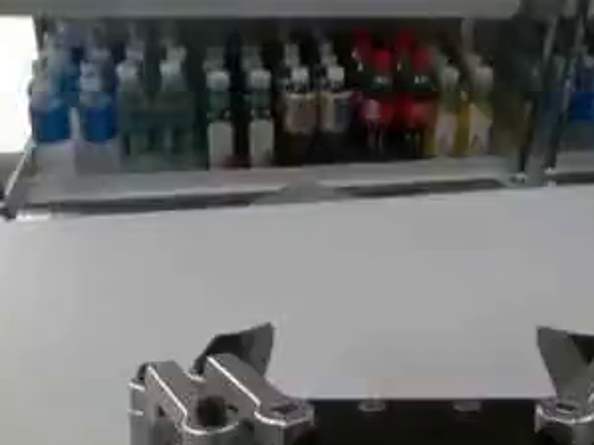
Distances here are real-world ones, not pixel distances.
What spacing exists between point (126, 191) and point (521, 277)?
0.933 meters

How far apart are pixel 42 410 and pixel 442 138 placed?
107.2 centimetres

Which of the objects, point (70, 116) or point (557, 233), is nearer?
point (557, 233)

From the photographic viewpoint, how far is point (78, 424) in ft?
0.980

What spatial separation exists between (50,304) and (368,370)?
169 millimetres

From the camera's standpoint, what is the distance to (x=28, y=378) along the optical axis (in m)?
0.320

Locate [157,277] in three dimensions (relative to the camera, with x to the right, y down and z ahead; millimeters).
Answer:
(-76, 30, 379)

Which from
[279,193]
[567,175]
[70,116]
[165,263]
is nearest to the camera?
[165,263]

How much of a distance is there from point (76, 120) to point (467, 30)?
805 mm

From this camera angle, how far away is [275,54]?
4.186 feet

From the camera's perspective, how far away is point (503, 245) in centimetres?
40.6

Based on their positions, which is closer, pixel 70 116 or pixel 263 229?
pixel 263 229

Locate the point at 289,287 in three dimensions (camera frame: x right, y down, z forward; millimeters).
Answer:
(-3, 35, 372)

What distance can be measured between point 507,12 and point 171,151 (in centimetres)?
66.4

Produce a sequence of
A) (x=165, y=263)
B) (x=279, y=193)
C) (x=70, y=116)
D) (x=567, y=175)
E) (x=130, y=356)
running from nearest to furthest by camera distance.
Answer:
(x=130, y=356), (x=165, y=263), (x=279, y=193), (x=70, y=116), (x=567, y=175)

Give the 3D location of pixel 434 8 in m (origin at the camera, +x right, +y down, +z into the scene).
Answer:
(0.241, -0.376, 1.114)

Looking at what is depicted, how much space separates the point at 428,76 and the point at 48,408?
3.334 ft

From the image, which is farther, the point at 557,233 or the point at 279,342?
the point at 557,233

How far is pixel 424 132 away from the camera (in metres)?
1.254

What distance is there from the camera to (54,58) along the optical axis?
1.229m

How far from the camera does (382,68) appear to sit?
1183 mm

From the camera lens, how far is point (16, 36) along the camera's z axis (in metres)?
1.741

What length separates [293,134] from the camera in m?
1.228
